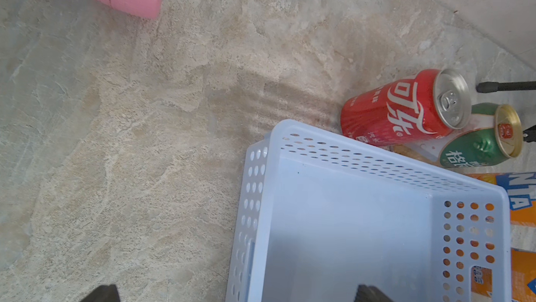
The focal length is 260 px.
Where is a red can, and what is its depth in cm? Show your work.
Location: (415, 110)
Edges: (400, 79), (411, 141)
Span in the image = √((411 - 400)² + (141 - 79)²) = 63 px
Real span ≈ 5.8 cm
Distance from the camera = focal length × real span / span in the image = 260 × 5.8 / 63 = 23.9 cm
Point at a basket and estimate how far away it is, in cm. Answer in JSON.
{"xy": [351, 215], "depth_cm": 31.4}
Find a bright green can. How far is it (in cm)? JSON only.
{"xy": [489, 141], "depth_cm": 25.6}
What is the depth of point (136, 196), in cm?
22.8
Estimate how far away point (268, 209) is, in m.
0.187
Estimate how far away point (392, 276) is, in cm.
33.1
